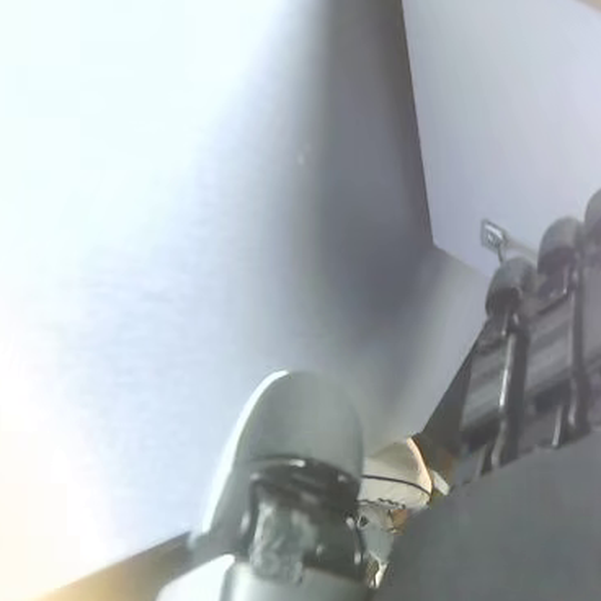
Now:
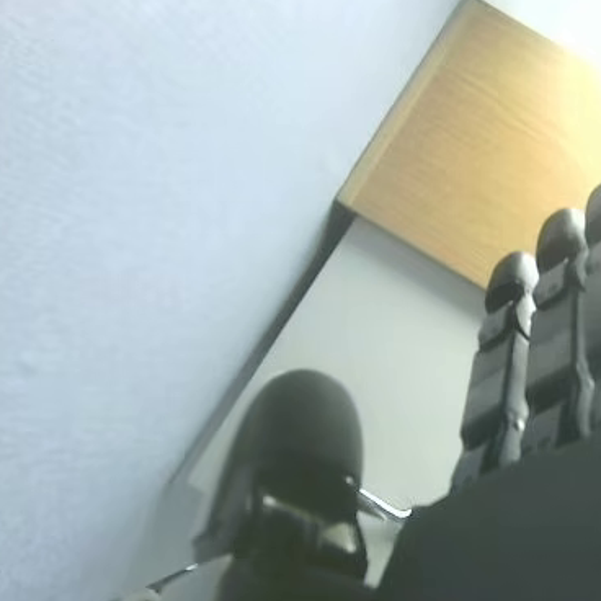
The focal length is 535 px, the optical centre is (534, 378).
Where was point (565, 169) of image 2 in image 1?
out of view
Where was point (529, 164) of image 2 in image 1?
out of view
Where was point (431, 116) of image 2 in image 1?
out of view
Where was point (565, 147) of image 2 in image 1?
out of view
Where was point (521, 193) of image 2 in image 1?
out of view
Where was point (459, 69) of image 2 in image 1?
out of view
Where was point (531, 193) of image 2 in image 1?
out of view
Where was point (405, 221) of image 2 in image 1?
out of view
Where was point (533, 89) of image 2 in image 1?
out of view
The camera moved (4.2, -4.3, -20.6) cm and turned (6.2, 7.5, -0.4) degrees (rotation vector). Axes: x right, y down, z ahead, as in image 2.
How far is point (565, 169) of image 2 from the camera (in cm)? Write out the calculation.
Match in image 1: out of view, so can't triangulate
Estimated depth ≈ 44.2 cm
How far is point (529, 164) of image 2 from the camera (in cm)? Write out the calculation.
Match in image 1: out of view, so can't triangulate
Estimated depth ≈ 44.1 cm
